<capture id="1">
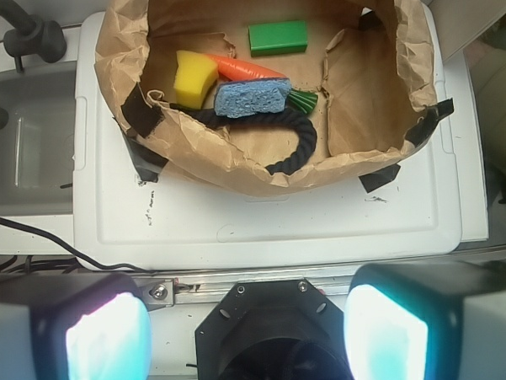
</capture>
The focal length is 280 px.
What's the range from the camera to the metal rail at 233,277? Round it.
Approximately 11 inches

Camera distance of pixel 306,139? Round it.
Approximately 12 inches

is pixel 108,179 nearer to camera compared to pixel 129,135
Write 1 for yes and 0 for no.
0

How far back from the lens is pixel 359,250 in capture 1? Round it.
Approximately 11 inches

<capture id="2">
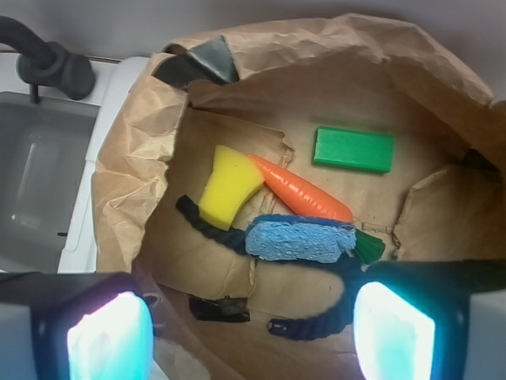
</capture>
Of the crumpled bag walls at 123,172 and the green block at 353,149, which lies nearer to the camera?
The crumpled bag walls

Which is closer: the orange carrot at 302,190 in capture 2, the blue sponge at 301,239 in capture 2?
The blue sponge

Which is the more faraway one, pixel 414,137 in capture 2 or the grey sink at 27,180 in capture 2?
The grey sink at 27,180 in capture 2

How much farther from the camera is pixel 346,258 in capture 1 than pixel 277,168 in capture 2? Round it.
3 inches

